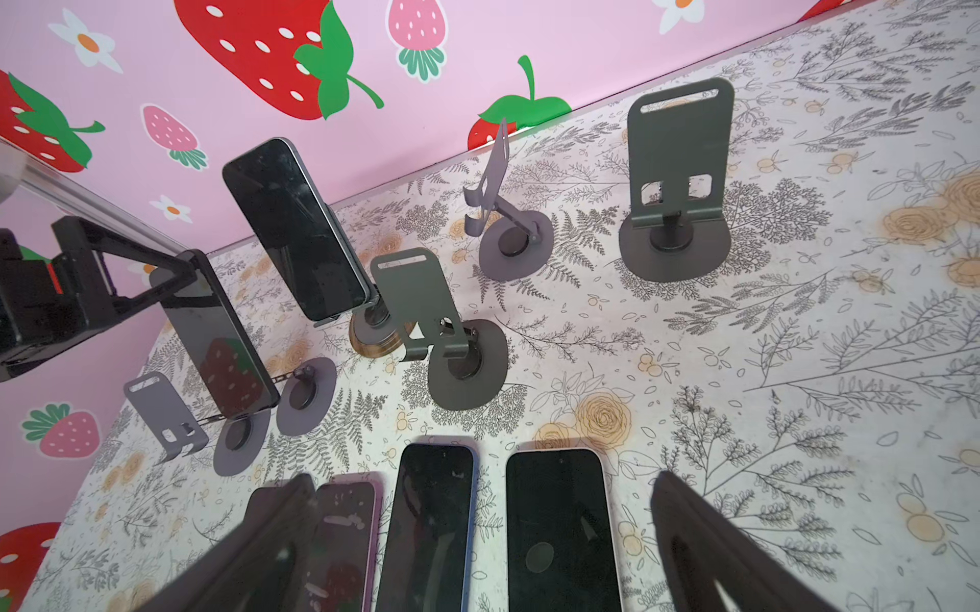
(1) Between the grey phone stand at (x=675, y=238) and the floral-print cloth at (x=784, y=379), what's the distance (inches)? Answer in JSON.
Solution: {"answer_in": 4.8}
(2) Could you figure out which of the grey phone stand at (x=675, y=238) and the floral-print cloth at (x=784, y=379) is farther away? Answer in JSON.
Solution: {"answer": "grey phone stand"}
